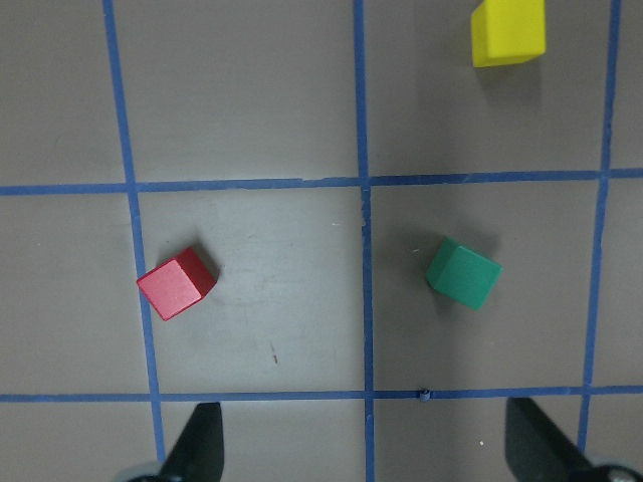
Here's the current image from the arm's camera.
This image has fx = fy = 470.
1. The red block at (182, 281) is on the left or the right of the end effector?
From what I can see, left.
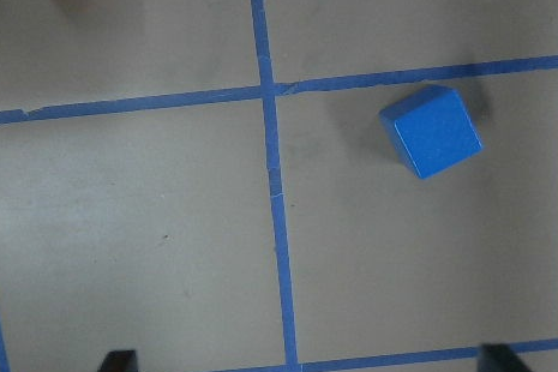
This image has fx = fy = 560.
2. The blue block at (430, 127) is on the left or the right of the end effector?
From what I can see, right.
